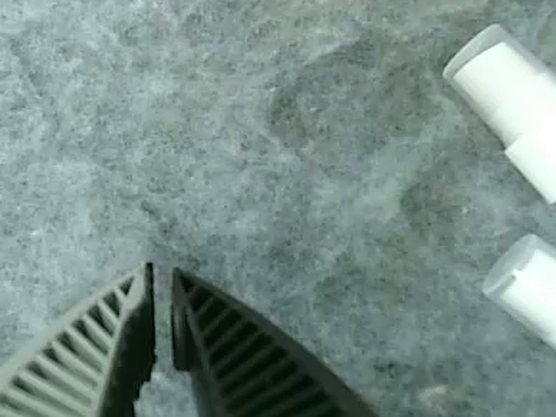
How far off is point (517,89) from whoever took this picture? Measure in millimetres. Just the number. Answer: 145
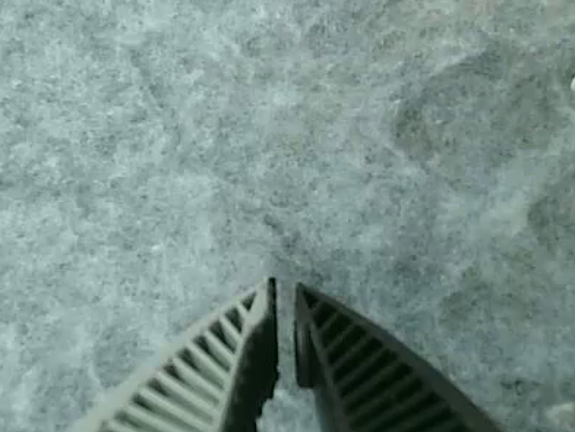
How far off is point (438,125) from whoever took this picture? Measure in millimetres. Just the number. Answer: 149
